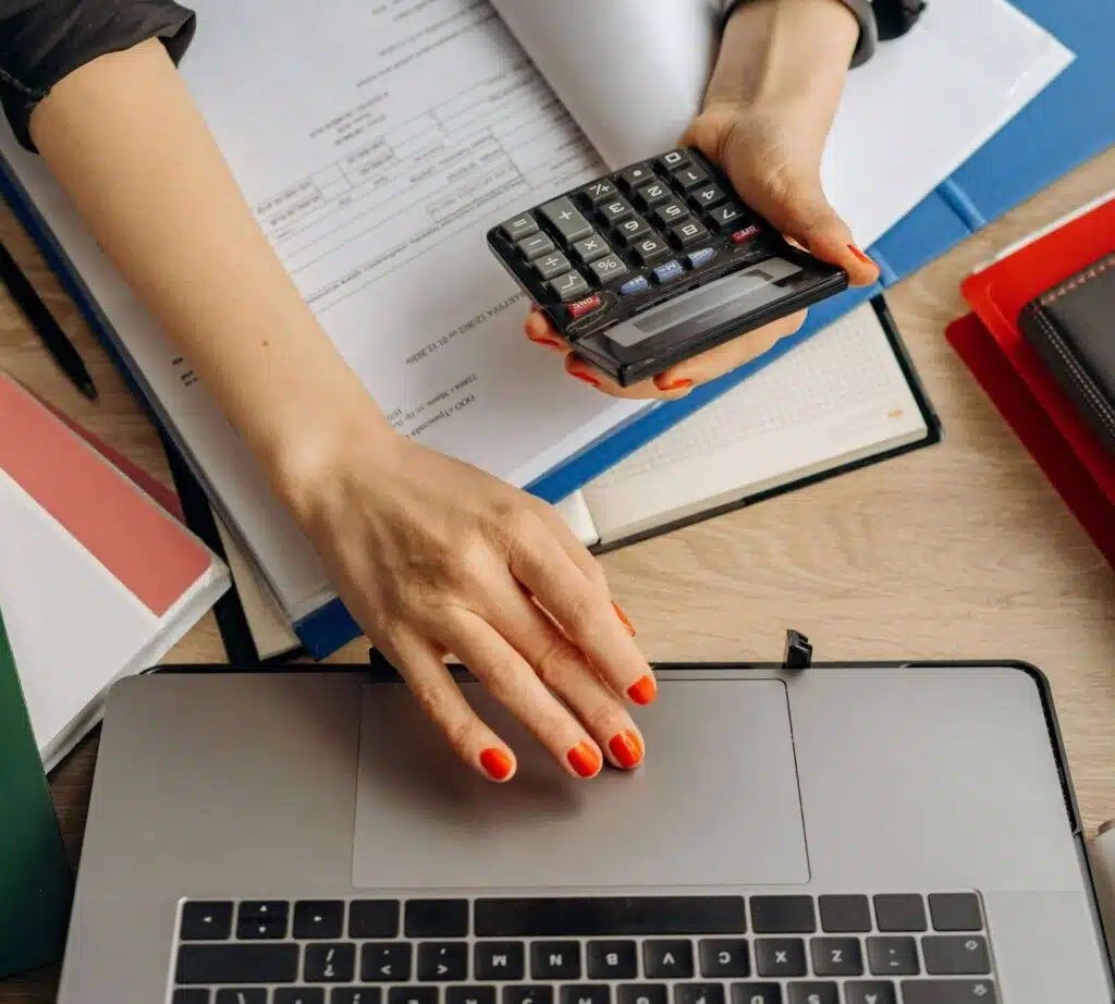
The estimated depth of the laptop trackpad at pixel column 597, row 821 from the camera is 570 millimetres.
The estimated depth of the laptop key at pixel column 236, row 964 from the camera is 544 millimetres.
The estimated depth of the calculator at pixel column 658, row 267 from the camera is 606 millimetres.
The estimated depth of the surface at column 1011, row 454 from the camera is 655 millimetres.
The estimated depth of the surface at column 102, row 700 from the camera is 596 millimetres.
